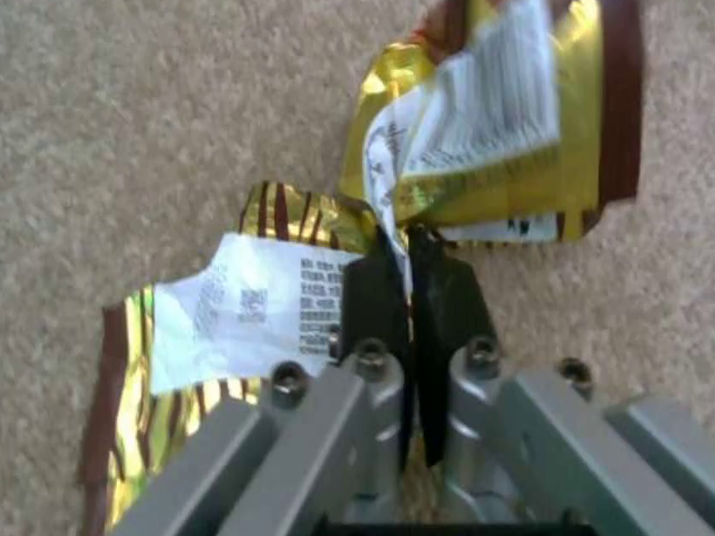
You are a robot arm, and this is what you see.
The depth of pixel column 2, row 142 is 128 mm.
Along the camera's viewing axis, pixel column 601, row 521 is 61 mm out.
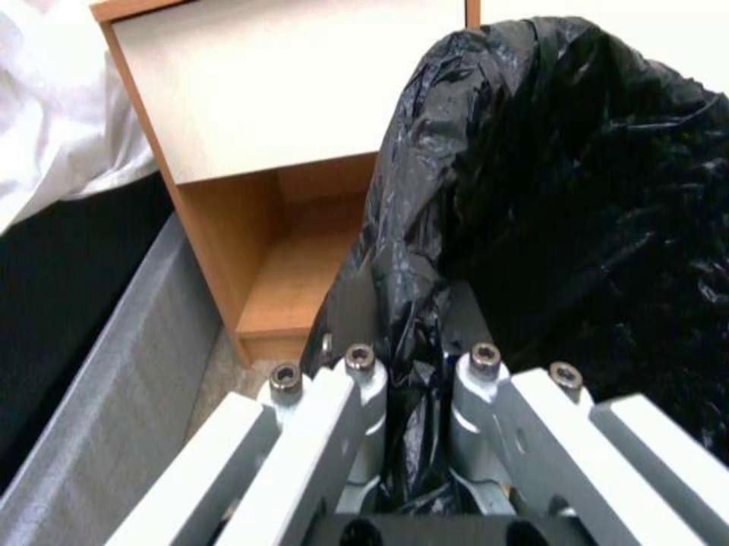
The depth of pixel column 286, row 284 is 645 mm.
Along the camera's viewing axis, pixel column 116, row 160 is 478 mm out.
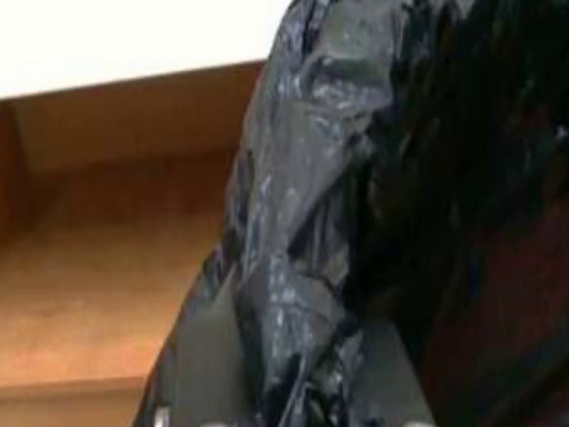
The depth of pixel column 127, row 233 is 667 mm.
Along the camera's viewing axis, pixel column 184, row 13 is 386 mm out.
